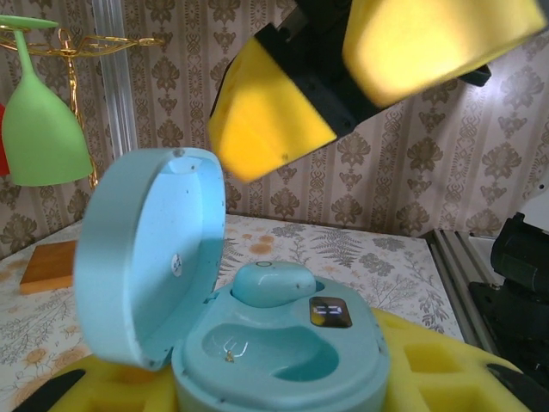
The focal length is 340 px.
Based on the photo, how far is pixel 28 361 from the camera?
36.2cm

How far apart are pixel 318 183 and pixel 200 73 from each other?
35.1 centimetres

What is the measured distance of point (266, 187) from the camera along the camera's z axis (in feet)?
2.543

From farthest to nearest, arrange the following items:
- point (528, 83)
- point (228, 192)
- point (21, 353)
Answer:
point (228, 192) > point (528, 83) > point (21, 353)

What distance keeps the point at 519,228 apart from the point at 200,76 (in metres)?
0.638

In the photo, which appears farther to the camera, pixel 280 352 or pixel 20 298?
pixel 20 298

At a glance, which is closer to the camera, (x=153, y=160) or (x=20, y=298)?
(x=153, y=160)

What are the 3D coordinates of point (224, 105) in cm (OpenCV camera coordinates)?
(-2.0, -4.0, 13.5)

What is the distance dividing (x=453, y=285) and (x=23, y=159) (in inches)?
23.75

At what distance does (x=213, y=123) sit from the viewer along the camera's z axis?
0.136 meters

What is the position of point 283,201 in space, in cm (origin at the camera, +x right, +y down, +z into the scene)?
(2.1, -1.0, 77.6)

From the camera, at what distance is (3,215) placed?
22.17 inches

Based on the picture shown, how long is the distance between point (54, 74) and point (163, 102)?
21.1 centimetres

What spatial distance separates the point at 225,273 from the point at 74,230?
1.141 ft

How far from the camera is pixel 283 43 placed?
5.86 inches

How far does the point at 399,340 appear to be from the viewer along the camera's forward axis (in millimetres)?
68

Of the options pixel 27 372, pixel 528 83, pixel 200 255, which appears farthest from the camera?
pixel 528 83

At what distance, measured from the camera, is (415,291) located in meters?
0.502

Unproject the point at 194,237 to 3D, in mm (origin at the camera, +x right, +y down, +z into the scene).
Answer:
(-21, 8, 87)

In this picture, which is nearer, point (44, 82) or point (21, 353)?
point (21, 353)

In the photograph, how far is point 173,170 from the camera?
66 millimetres

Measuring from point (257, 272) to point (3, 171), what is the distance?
478mm

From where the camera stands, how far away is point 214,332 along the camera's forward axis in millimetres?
64
